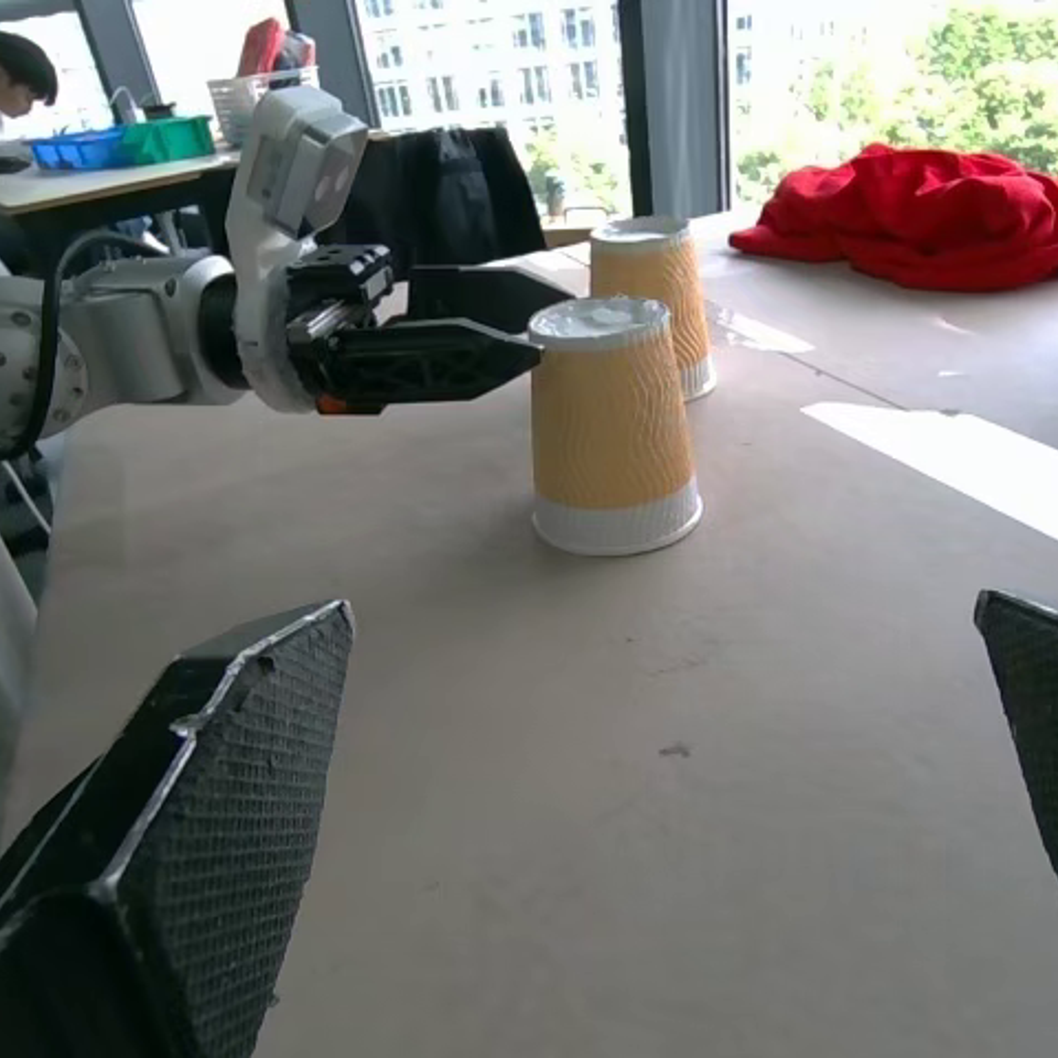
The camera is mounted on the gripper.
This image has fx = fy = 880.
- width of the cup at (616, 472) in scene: 6.0 cm
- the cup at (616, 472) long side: 10.0 cm
